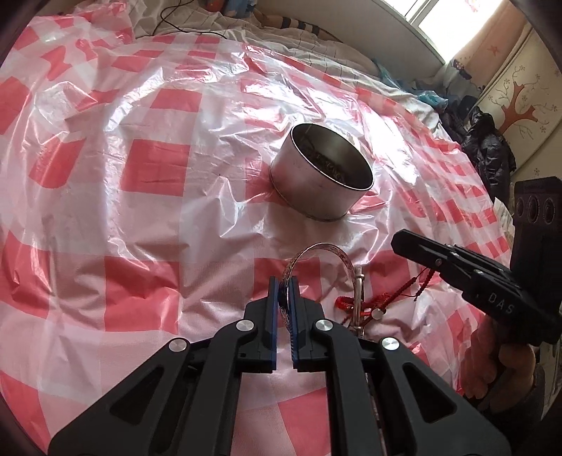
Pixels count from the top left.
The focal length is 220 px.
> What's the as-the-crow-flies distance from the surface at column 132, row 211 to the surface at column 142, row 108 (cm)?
13 cm.
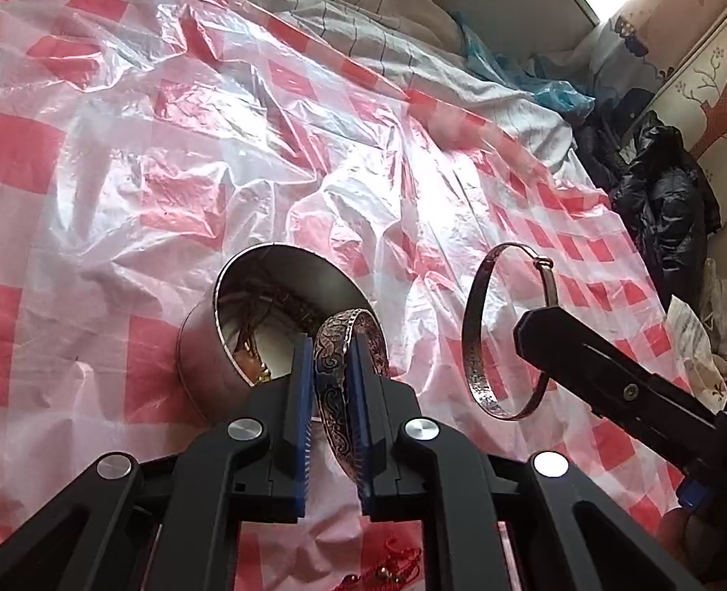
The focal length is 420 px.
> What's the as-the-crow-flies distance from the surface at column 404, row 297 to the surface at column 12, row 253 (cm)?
26 cm.
